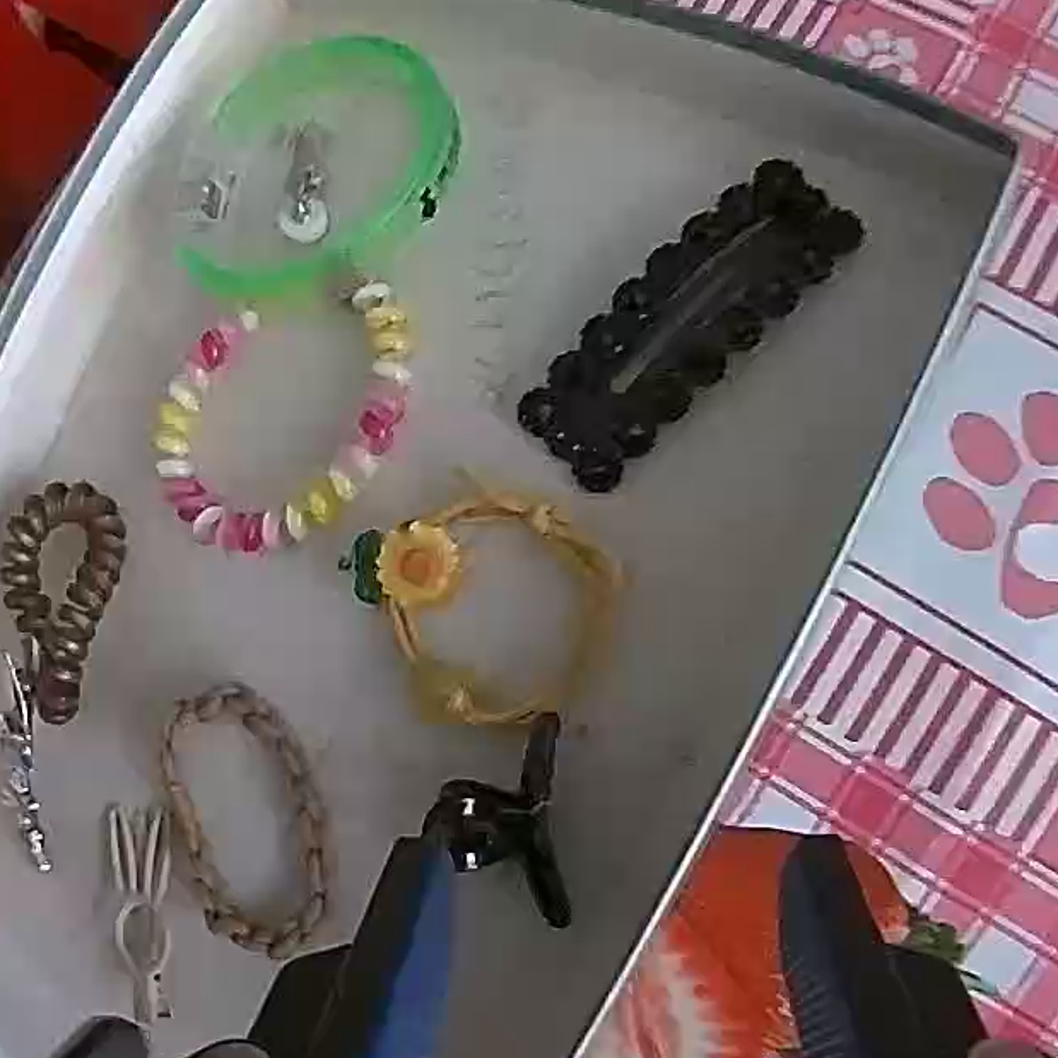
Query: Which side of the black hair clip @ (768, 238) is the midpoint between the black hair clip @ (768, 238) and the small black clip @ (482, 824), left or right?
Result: left
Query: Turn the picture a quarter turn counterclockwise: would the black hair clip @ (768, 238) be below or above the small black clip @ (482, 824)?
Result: above
